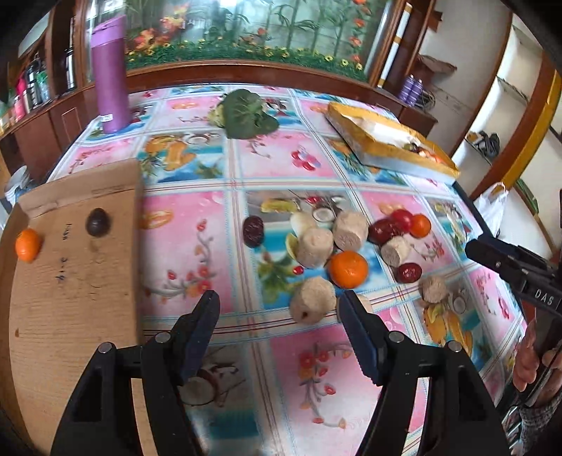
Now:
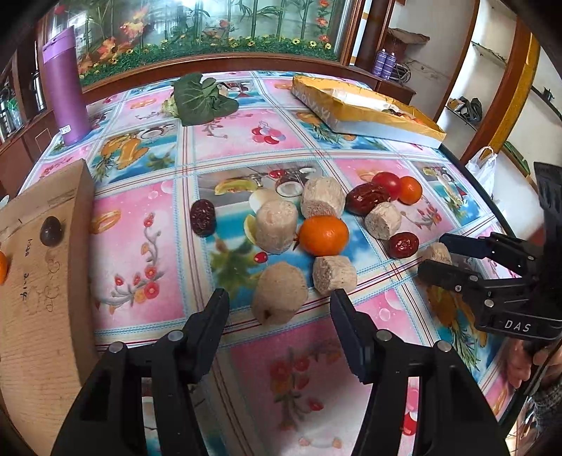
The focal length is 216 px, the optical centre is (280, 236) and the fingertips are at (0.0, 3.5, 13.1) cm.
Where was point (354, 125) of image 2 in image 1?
[380, 159]
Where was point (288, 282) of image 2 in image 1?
[322, 293]
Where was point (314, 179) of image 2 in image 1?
[346, 212]
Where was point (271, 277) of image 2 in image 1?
[309, 287]
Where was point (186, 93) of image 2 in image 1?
[235, 107]
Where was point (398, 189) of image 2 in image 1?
[411, 225]
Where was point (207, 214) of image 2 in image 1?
[260, 229]
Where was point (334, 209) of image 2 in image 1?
[360, 239]
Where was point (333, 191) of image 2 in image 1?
[361, 224]
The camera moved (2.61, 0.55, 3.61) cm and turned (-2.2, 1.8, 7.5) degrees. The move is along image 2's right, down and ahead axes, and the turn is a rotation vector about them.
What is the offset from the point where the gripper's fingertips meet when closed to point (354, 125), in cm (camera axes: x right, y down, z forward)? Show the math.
In image 1: (380, 159)
Lens distortion: too large to triangulate
Depth ≈ 26.1 cm
Right of the camera ≈ 10.4 cm
Down from the camera ≈ -15.5 cm
Offset = (right, down, depth) − fingertips = (10.4, -15.5, 26.1) − (0.0, 3.5, 13.1) = (10.4, -19.0, 13.0) cm
Would the fingertips close on that exact spot? no
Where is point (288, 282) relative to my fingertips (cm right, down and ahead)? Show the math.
In image 1: (322, 293)
Lens distortion: too large to triangulate
Depth ≈ 11.4 cm
Right of the camera = (x − centre x) × depth ÷ focal length = (288 − 280) × 11.4 ÷ 216 = 0.4 cm
Down from the camera = (y − centre y) × depth ÷ focal length = (282 − 236) × 11.4 ÷ 216 = 2.4 cm
Offset = (right, down, depth) − fingertips = (0.4, 2.4, 11.4) − (0.0, 3.5, 13.1) = (0.4, -1.1, -1.7) cm
Would the fingertips close on that exact spot? maybe
